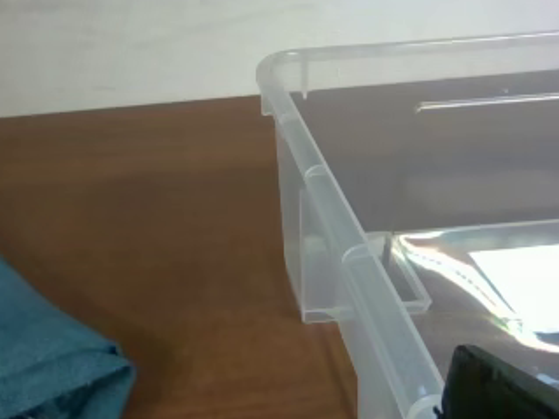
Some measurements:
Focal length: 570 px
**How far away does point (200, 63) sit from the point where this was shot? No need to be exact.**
60 cm.

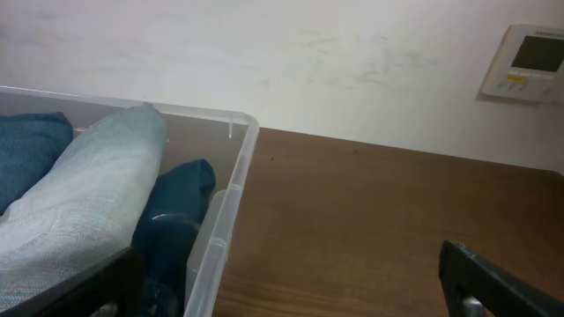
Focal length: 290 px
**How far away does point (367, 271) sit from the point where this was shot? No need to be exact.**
32 cm.

